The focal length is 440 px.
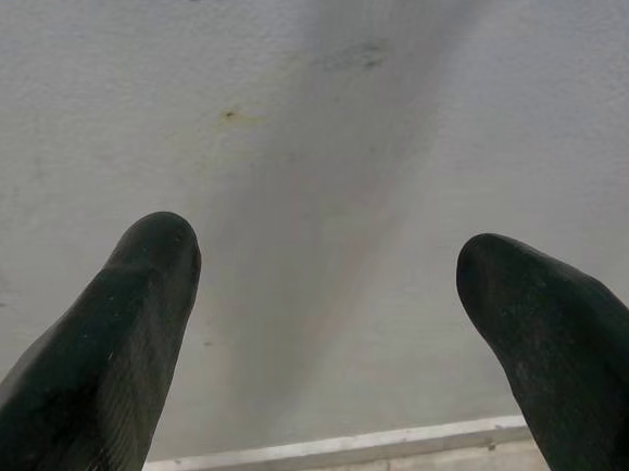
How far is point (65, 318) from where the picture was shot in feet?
0.207

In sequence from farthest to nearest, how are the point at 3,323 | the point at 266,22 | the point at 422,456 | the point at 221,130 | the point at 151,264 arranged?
the point at 422,456 > the point at 3,323 > the point at 221,130 > the point at 266,22 > the point at 151,264

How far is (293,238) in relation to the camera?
32.4 centimetres

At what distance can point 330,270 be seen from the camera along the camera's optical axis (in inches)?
14.01

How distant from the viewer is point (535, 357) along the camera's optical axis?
77 mm

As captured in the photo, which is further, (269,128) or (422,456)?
(422,456)

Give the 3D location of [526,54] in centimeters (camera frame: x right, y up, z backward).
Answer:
(11.6, 9.9, -24.0)

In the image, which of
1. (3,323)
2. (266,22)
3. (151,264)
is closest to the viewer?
(151,264)

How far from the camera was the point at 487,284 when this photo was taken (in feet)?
0.307

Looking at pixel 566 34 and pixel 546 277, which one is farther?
pixel 566 34

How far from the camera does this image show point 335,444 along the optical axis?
0.686 metres

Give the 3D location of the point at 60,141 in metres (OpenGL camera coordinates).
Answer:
(-0.141, 0.052, -0.241)

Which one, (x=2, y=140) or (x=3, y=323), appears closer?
(x=2, y=140)

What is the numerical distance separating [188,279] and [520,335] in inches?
2.64

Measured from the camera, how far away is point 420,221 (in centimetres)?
32.7

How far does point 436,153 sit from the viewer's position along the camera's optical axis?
0.924ft

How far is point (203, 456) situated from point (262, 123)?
1.922ft

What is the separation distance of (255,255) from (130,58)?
6.42 inches

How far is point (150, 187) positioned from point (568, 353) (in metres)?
0.254

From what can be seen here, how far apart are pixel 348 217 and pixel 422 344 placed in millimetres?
219

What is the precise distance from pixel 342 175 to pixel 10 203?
0.208 meters

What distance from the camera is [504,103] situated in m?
0.261

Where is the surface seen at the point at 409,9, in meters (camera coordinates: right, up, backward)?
(0.046, 0.110, -0.213)
